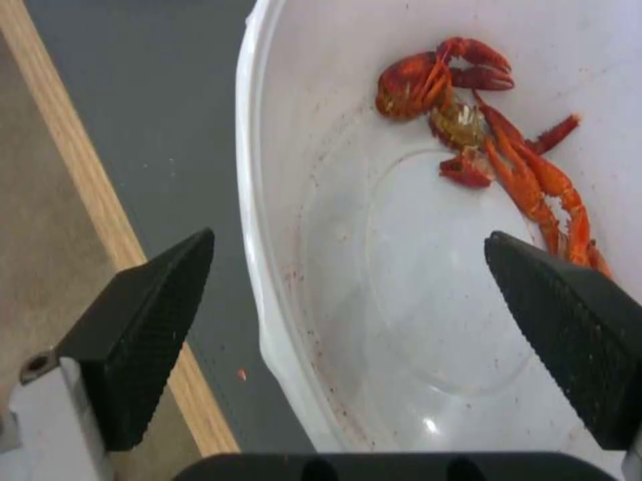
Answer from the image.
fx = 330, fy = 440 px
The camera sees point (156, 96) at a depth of 196 millimetres.
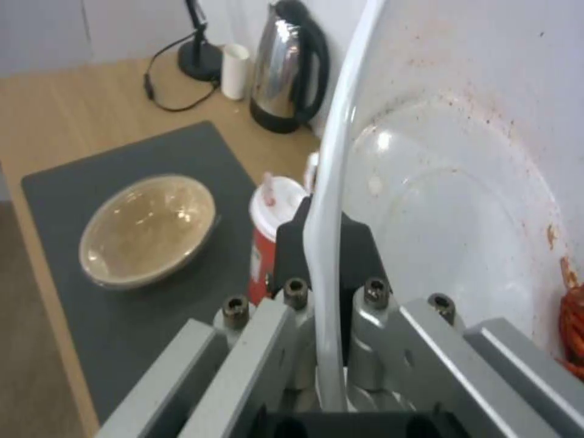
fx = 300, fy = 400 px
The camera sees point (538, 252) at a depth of 176 millimetres.
